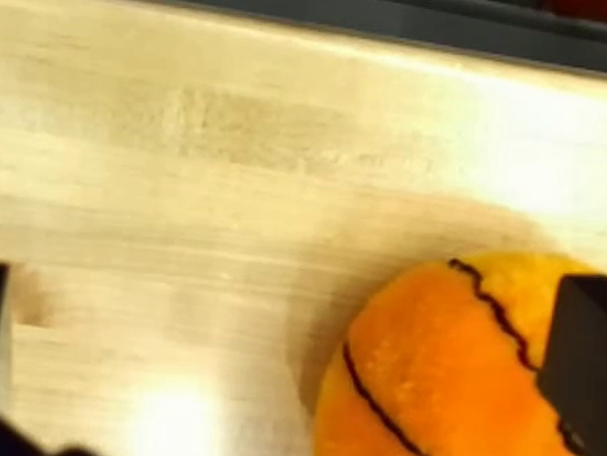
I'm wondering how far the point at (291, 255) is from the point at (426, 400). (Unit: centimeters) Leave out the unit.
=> 8.3
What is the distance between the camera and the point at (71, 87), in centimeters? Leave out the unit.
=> 35.8
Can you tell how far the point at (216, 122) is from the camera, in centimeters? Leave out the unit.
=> 37.3
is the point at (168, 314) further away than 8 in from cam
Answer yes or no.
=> yes
